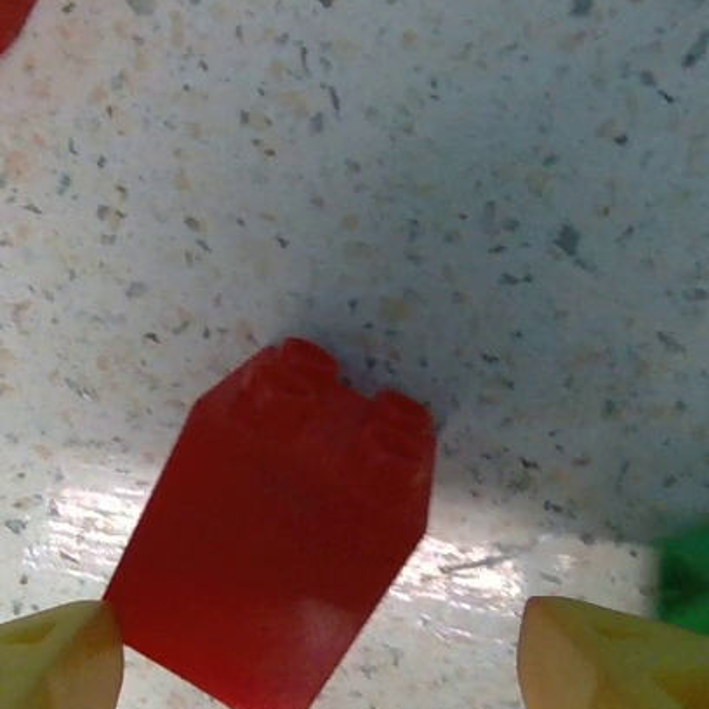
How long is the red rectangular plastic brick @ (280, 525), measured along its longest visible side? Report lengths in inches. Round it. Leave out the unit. 2
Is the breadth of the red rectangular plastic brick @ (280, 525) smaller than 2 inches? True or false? true
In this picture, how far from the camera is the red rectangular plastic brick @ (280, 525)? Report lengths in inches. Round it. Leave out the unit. 3
